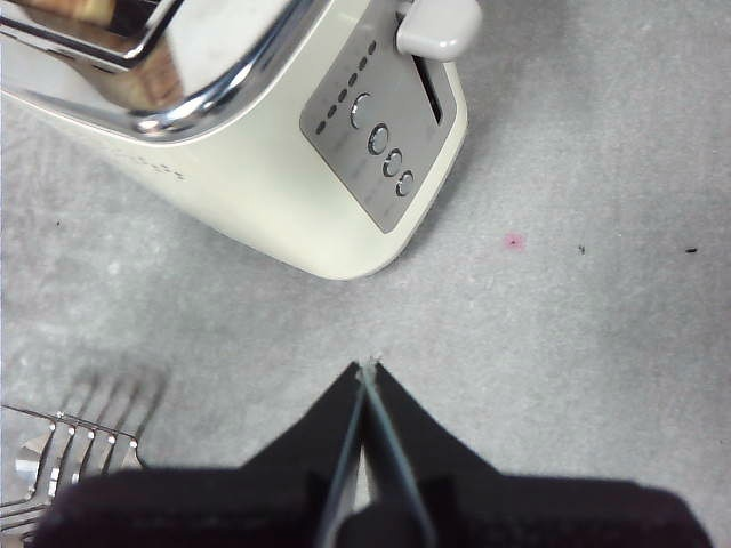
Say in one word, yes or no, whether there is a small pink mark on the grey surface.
Yes

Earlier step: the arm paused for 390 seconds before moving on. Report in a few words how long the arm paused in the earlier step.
390 seconds

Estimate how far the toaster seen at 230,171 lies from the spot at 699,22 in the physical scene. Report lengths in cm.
29.8cm.

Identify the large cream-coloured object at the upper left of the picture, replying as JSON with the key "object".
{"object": "toaster"}

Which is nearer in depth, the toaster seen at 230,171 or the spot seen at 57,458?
The toaster.

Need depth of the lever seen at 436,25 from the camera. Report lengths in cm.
19.8cm.

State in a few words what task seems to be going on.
Probably making toast

